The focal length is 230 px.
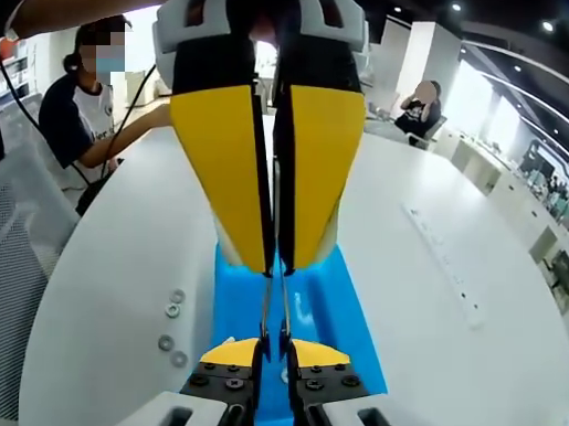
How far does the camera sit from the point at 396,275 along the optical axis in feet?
0.939

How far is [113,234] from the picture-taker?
0.251 meters

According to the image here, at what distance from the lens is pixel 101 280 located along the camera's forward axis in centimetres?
19.6

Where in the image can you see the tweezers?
(275,214)

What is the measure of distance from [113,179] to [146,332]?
1.022 feet

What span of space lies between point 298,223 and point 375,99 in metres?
3.909

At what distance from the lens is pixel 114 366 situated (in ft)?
0.436

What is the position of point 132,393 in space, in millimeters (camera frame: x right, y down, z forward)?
(-129, 149, 120)

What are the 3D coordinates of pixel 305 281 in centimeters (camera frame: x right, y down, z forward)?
(2.4, 7.6, 25.0)

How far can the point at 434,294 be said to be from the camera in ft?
0.883

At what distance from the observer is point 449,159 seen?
2.461m

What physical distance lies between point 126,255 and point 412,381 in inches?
14.03

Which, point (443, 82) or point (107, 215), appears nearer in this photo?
point (107, 215)

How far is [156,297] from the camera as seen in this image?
202mm

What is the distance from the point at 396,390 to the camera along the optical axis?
162 mm

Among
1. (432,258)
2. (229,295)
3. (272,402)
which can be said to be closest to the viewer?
(272,402)

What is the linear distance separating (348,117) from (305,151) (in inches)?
0.59

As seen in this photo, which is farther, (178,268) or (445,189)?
(445,189)
